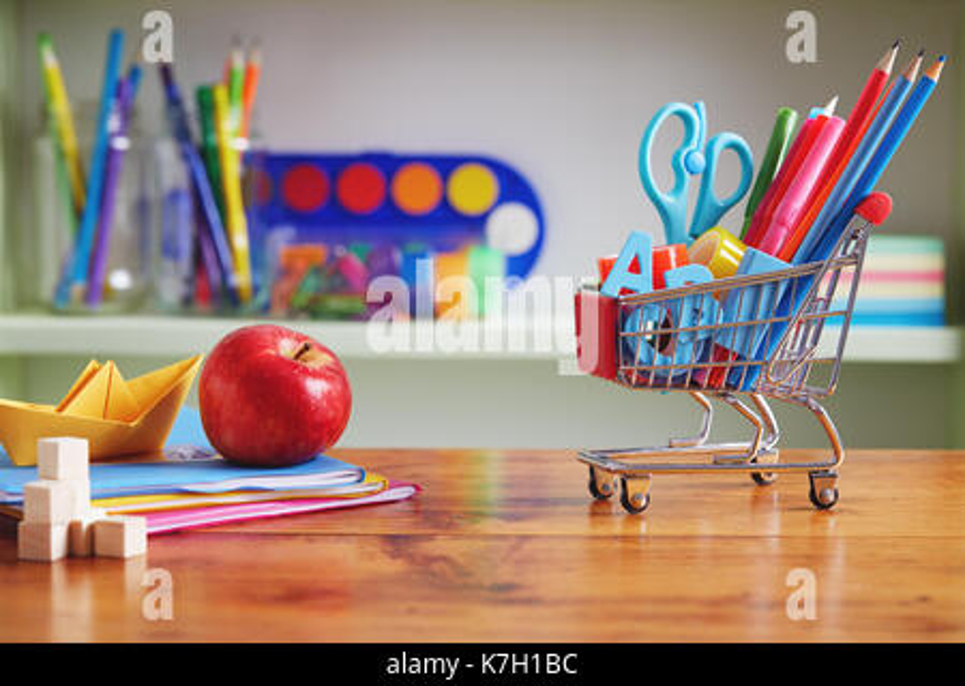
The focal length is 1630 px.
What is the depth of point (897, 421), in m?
1.07
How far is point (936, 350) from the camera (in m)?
0.94
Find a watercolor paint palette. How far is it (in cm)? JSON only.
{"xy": [397, 202], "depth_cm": 105.0}
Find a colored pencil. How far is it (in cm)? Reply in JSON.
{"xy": [95, 170], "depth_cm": 100.7}
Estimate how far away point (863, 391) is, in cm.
107.3
